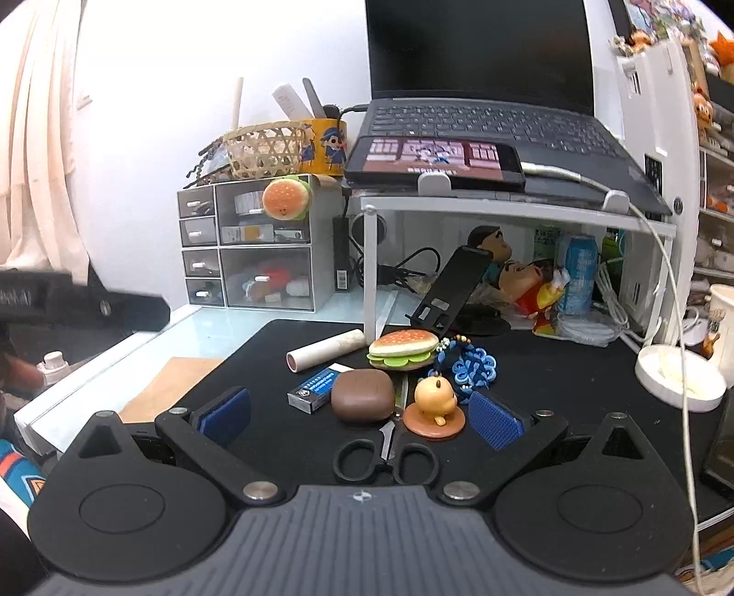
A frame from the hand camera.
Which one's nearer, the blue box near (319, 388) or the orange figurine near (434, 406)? That would be the orange figurine.
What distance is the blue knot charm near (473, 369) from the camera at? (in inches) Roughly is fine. 11 in or so.
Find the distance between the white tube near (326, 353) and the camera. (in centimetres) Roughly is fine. The white tube near (326, 353) sits about 31 cm away.
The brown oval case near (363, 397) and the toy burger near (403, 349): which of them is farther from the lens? The toy burger is more distant.
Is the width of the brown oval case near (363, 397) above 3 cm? yes
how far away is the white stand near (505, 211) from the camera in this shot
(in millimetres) Looks like 271 mm.
